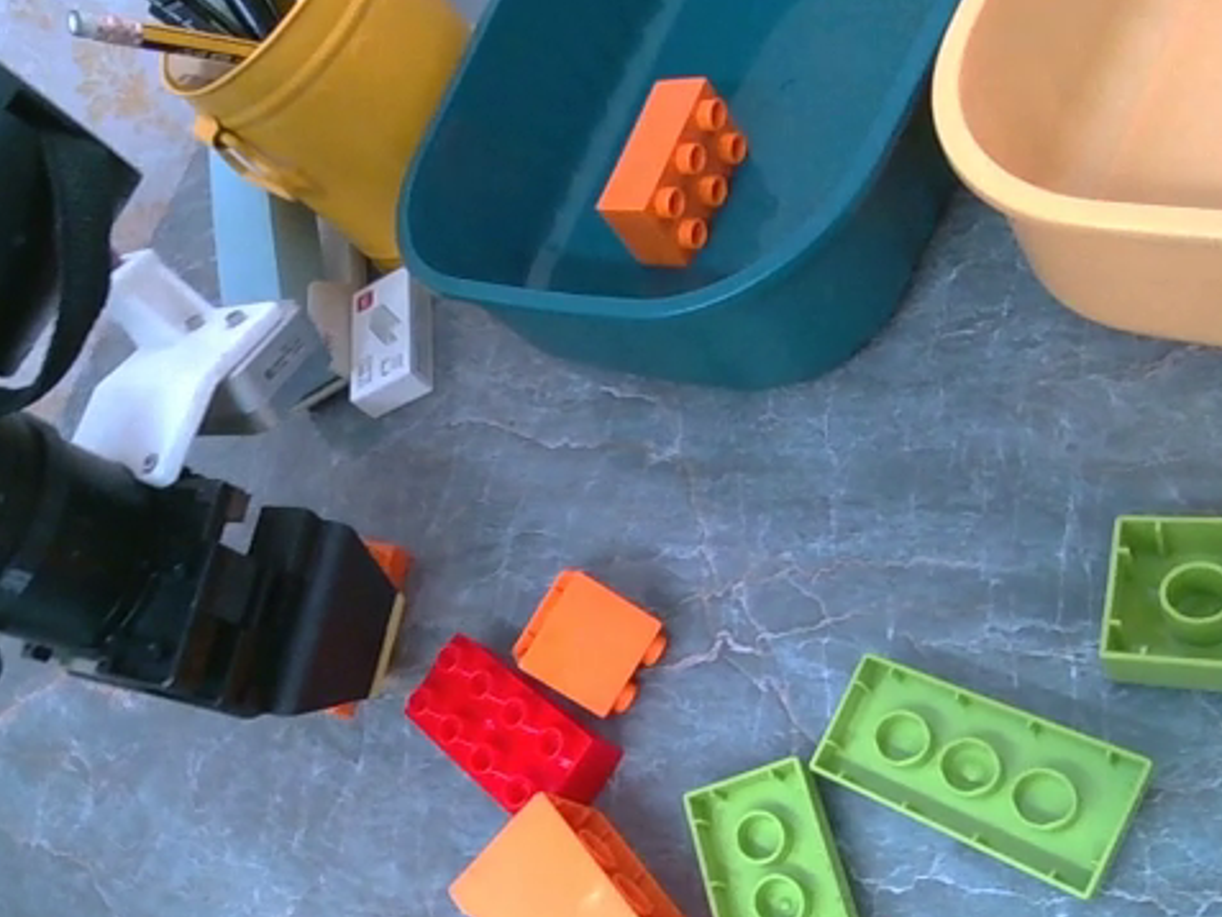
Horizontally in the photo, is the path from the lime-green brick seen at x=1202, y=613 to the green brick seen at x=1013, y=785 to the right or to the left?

left

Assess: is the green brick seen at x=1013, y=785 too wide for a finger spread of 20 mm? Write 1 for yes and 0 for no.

1

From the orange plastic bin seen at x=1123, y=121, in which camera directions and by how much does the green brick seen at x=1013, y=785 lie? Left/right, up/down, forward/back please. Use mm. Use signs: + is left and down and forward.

[50, 164, -41]

